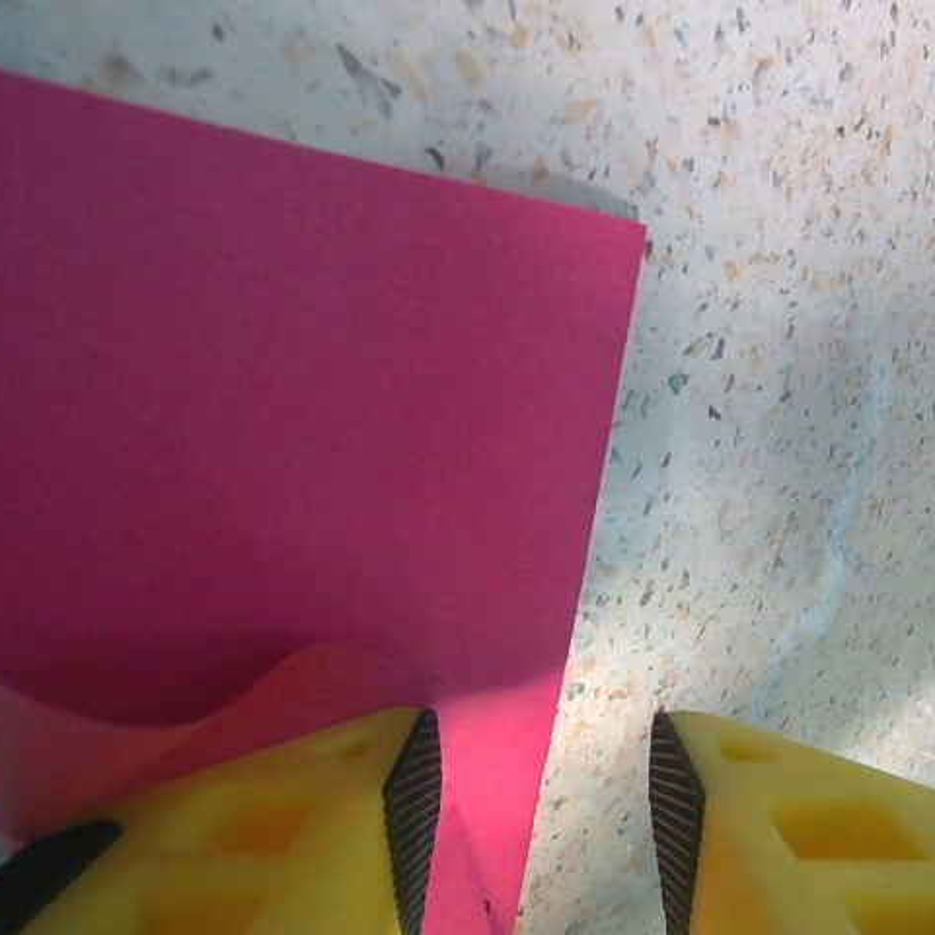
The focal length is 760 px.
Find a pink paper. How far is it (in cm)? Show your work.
Location: (263, 404)
Edges: (154, 779), (280, 145)
Apparent size = √((280 - 154)² + (779 - 145)²) = 646 px
True size ≈ 5.8 cm
Depth = focal length · true size / apparent size = 760 · 5.8 / 646 = 6.8 cm
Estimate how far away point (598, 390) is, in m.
0.096
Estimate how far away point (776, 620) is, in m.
0.157
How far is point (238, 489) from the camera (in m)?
0.067
